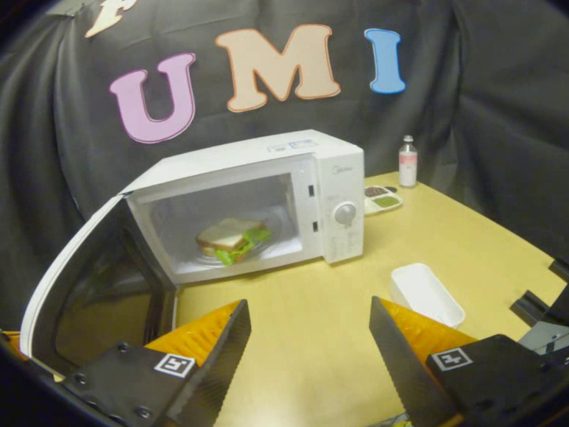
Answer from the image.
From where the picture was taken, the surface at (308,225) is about 17.4 inches away.
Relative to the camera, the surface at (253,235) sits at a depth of 18.8 inches.
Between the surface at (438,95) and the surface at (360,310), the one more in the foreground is the surface at (360,310).
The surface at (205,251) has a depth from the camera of 19.0 inches.
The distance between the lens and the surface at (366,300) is 14.6 inches.
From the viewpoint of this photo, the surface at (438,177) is 36.5 inches away.
